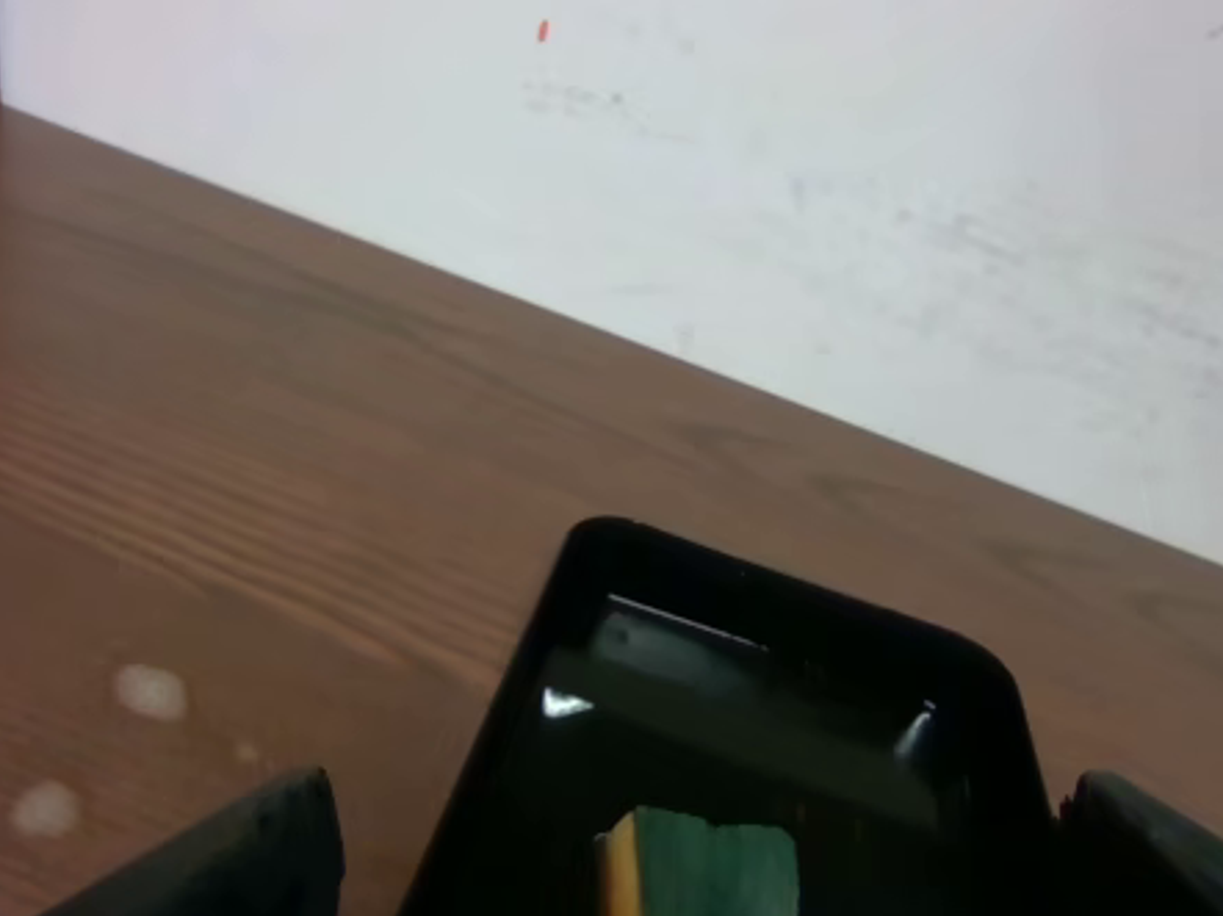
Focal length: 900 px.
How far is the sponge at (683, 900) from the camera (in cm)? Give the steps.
Actual span ≈ 5.6 cm
Edge pixels: (599, 900), (798, 900)
Span in pixels = 798 − 599 = 199 px
Depth = focal length × actual span ÷ span in pixels = 900 × 5.6 ÷ 199 = 25.3 cm
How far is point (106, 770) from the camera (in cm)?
24.9
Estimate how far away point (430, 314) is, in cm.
54.0
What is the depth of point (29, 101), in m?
0.560
